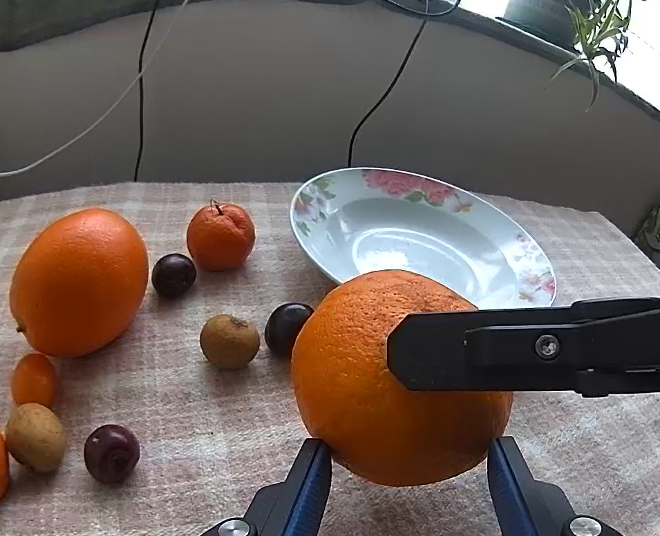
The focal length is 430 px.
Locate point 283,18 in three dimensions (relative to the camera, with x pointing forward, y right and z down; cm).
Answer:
(39.2, -6.0, -26.2)

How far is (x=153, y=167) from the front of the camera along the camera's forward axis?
1.438 ft

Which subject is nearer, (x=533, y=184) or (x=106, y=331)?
(x=106, y=331)

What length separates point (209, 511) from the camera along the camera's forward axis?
13.5 centimetres

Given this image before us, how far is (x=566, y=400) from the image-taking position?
20.8cm

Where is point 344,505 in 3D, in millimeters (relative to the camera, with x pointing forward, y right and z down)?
(147, 3, 91)

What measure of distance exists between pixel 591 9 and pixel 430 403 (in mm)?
528

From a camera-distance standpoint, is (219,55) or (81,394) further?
(219,55)

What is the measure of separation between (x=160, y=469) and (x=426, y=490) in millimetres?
110

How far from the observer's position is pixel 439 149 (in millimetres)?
536

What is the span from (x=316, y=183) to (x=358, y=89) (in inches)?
8.84

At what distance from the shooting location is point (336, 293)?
13.2 cm

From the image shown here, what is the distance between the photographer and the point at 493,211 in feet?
1.059

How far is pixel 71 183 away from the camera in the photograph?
16.47 inches

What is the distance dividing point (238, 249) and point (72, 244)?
0.101 metres

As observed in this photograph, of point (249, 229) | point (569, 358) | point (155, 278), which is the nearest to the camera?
point (569, 358)

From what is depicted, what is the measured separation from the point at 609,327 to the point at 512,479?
0.048m

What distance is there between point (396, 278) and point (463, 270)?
0.178 metres

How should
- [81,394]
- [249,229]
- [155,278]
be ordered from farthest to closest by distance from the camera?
[249,229] → [155,278] → [81,394]

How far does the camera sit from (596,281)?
0.343 m

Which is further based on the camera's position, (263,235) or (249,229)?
(263,235)

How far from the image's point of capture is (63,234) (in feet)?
0.542

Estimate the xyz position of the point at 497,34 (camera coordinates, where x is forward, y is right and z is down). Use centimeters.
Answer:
(45.2, 19.2, -30.6)
